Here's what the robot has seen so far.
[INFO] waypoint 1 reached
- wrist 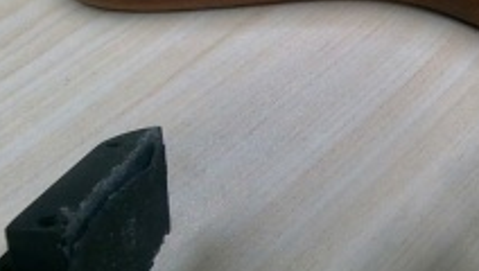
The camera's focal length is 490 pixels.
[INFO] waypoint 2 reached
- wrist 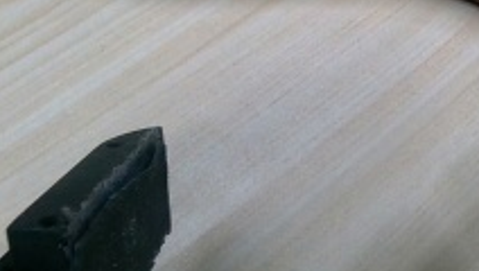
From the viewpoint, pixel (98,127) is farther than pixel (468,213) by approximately 21 mm.
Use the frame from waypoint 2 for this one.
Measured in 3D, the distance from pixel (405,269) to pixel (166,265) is 58 mm.
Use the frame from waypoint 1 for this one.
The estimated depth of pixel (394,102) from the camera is 135 mm.
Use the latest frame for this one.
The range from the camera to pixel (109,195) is 75 mm.
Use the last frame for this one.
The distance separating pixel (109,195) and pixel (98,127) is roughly 70 mm.
